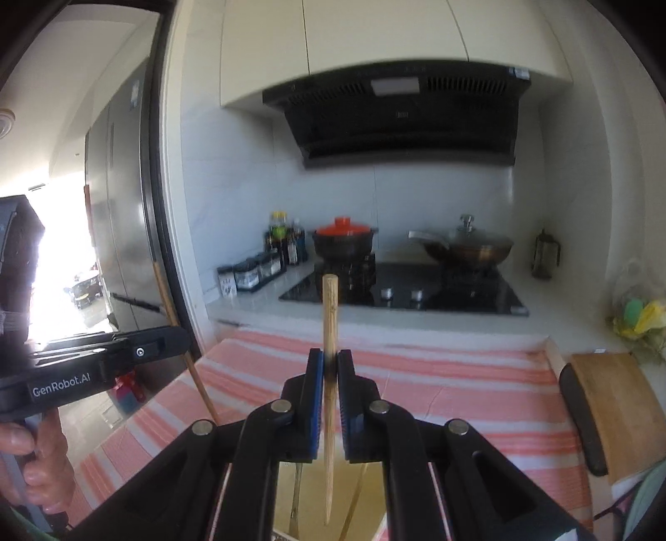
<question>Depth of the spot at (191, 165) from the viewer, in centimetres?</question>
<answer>68.5 centimetres</answer>
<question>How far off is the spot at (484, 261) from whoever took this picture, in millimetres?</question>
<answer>633 millimetres</answer>
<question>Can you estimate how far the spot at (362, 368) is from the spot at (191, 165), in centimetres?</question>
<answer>79.7 centimetres</answer>
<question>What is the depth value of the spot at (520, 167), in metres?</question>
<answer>0.759 metres</answer>
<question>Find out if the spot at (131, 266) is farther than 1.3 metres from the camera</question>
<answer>no</answer>
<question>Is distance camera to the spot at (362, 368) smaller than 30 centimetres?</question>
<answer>no</answer>
